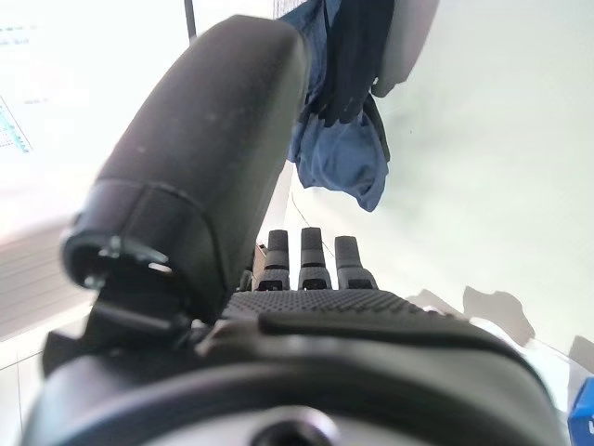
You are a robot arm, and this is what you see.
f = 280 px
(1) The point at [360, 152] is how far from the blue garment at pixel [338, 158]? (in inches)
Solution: 1.1 in
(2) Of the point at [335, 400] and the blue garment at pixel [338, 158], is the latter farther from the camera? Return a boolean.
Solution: true
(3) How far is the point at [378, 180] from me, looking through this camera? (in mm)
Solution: 371 mm
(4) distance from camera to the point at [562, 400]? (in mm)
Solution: 316 mm
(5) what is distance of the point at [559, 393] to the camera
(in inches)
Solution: 12.5 in
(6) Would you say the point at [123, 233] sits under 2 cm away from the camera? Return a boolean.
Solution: false
